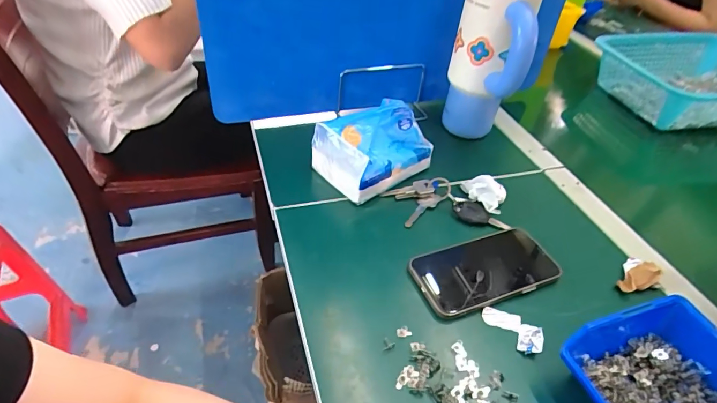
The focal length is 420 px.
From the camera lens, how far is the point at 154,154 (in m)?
1.003

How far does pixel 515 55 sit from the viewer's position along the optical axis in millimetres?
531

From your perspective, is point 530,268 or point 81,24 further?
point 81,24

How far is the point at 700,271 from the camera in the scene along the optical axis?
0.922 meters

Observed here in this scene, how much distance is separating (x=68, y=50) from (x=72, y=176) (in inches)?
10.14

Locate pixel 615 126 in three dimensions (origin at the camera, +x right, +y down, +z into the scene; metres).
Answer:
(0.534, -0.156, 0.866)

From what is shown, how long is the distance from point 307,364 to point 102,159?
3.007 feet

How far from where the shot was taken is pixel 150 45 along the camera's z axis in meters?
0.693

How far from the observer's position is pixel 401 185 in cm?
56.3

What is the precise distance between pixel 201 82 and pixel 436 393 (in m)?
0.917

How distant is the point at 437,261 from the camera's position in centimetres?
46.4

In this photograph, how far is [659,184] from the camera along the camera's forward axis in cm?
87.8

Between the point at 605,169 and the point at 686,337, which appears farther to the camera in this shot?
the point at 605,169

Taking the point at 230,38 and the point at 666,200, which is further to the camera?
the point at 666,200

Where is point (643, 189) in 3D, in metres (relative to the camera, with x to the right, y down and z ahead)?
(0.614, -0.025, 0.899)

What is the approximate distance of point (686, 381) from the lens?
36.9 centimetres

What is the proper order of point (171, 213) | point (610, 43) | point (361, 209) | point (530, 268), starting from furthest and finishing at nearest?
point (171, 213) → point (610, 43) → point (361, 209) → point (530, 268)

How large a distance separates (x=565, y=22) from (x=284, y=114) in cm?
73.1

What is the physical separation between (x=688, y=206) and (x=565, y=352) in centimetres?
74.4

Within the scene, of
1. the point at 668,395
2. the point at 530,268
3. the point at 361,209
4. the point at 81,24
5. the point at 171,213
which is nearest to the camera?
the point at 668,395

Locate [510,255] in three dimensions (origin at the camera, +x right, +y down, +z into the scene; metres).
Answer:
(0.172, 0.061, 0.470)

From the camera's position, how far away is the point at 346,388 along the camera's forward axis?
1.170ft

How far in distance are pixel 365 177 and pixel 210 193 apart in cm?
62.6
